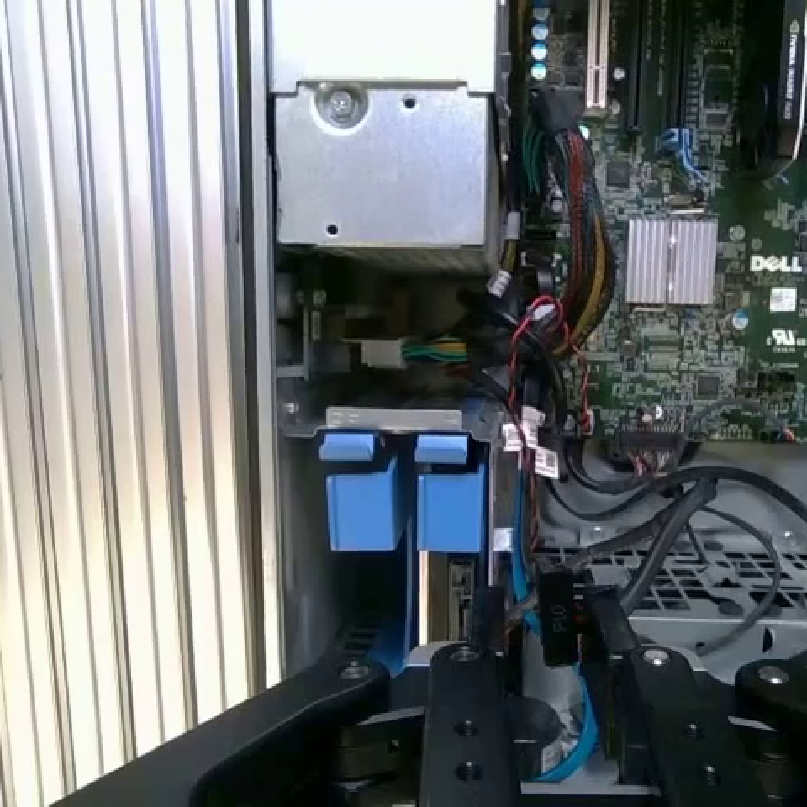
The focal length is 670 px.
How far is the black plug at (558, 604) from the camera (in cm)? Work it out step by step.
Physical span ≈ 2.2 cm
Opposite edges: (556, 569), (562, 666)
Span in pixels = sqrt((562 - 556)^2 + (666 - 569)^2) = 97 px
Depth = focal length * physical span / span in pixels = 670 * 2.2 / 97 = 15.2 cm
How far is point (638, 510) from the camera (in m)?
0.36
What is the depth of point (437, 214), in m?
0.20
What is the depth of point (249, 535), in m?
0.38
